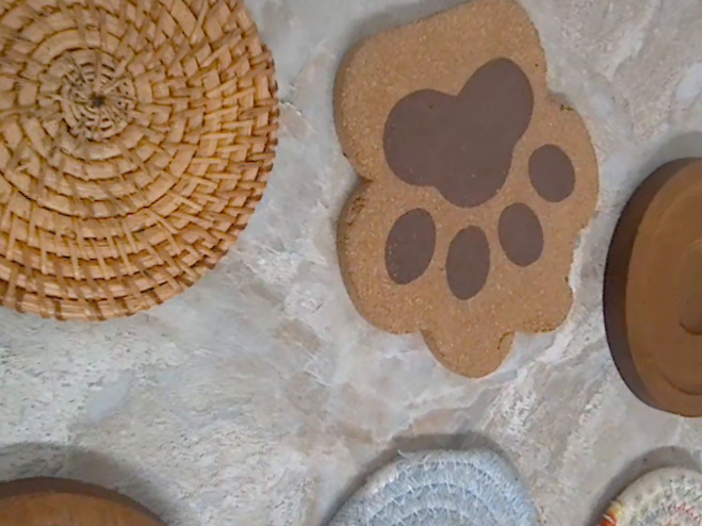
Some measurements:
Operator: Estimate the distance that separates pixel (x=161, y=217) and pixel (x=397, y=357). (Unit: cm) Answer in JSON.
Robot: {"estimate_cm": 9.7}
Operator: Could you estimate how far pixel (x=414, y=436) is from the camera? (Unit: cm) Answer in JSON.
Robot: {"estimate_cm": 26.0}
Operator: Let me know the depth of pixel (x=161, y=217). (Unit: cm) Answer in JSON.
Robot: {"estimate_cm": 20.3}
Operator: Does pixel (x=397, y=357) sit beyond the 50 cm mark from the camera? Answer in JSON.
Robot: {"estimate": false}
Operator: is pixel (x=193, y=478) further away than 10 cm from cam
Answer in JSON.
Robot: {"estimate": true}
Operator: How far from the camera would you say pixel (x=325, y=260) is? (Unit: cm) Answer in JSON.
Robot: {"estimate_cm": 23.7}
